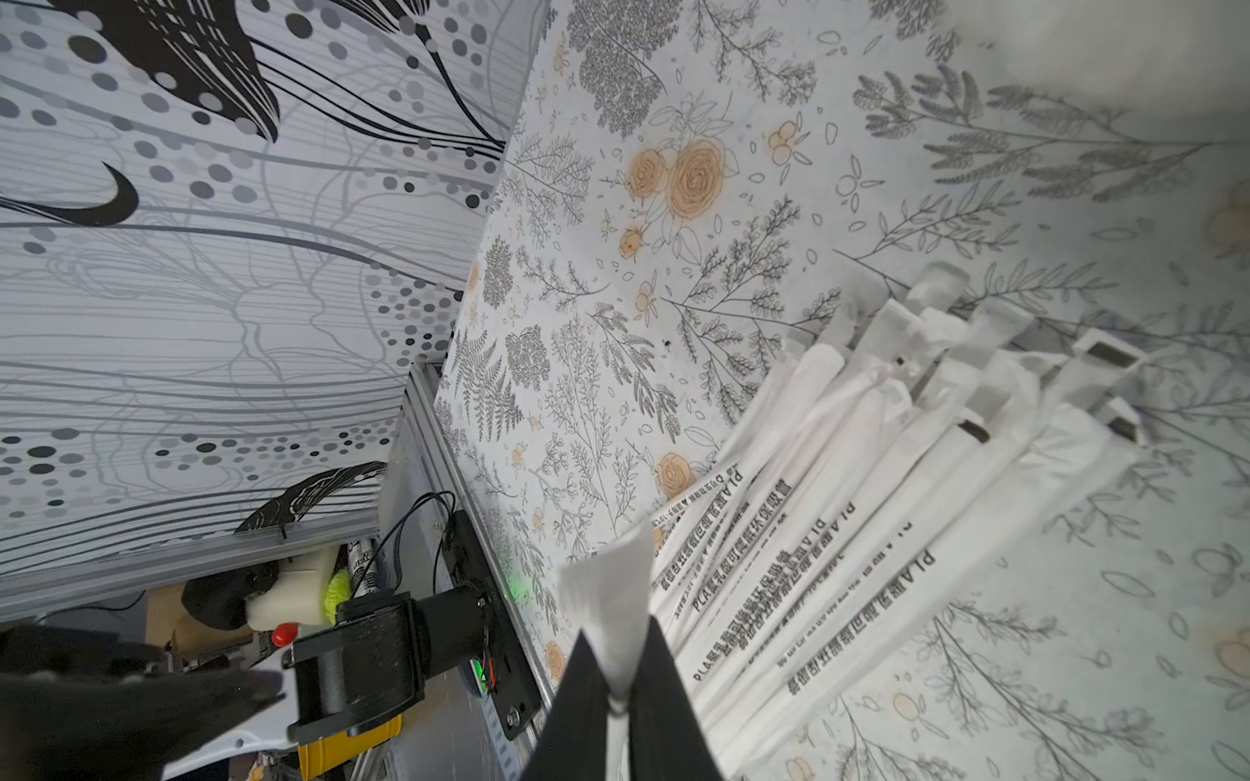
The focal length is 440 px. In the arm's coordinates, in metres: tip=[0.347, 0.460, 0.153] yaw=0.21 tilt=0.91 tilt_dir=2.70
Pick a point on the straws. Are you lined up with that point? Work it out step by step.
Straws: pixel (844, 515)
Spot straight below the gripper: (838, 531)
Gap right in the image ≈ 0.002 m
Gap up in the image ≈ 0.007 m
Image right, in the arm's axes = (cos(yaw), sin(yaw)) = (cos(0.21), sin(0.21)) = (0.978, 0.208)
Image up, in the arm's axes = (-sin(yaw), cos(yaw)) = (-0.208, 0.978)
Move = gap right · image right + gap up · image up = 0.002 · (0.978, 0.208) + 0.007 · (-0.208, 0.978) = (0.000, 0.007) m
Target = tip + move = (0.347, 0.460) + (0.000, 0.007) = (0.347, 0.467) m
Distance to move = √(0.000² + 0.007²) = 0.007 m
Lined up (within 0.02 m)? 0.007 < 0.02, so yes
